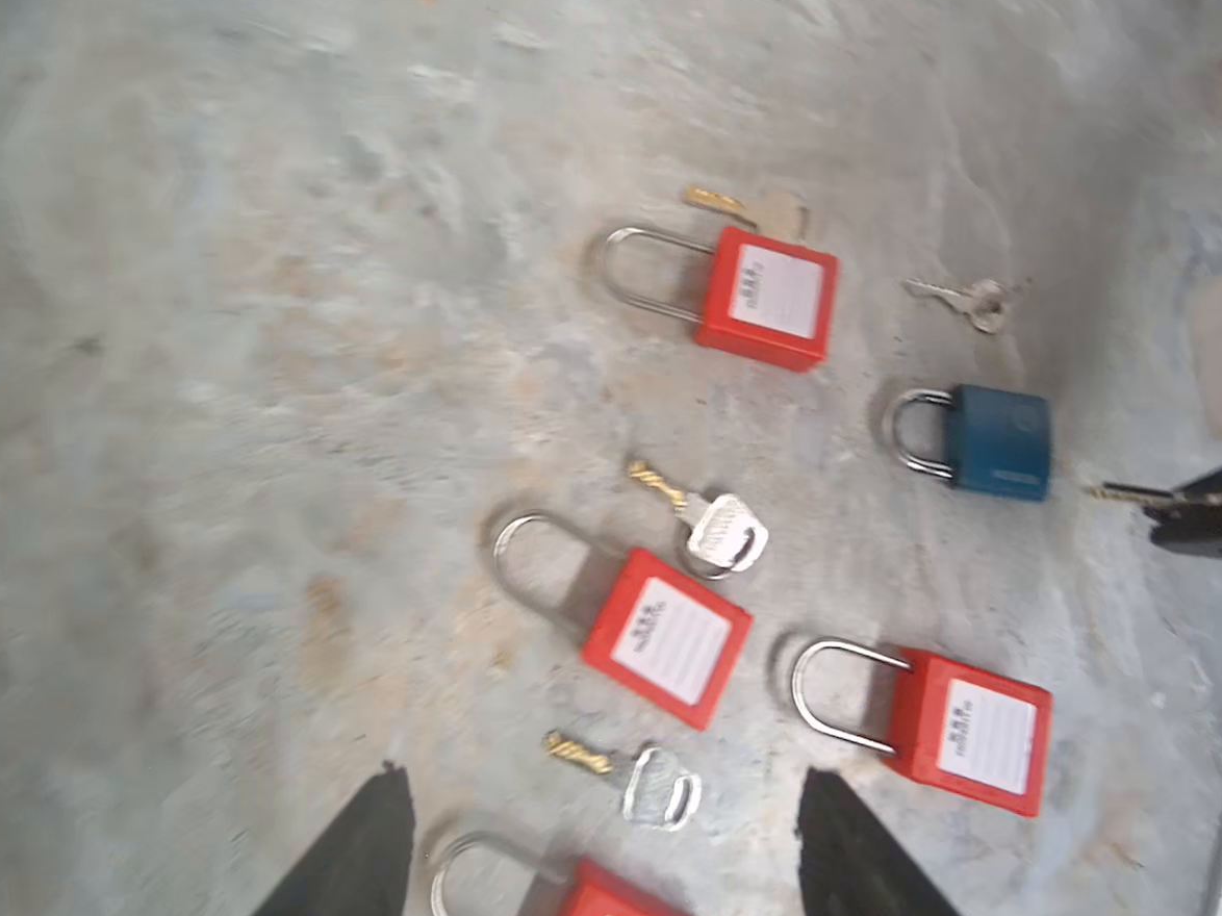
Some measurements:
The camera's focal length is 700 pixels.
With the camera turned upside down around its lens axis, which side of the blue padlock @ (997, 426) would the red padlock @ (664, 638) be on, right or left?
right
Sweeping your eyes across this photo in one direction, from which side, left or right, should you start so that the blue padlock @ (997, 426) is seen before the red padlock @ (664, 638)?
right
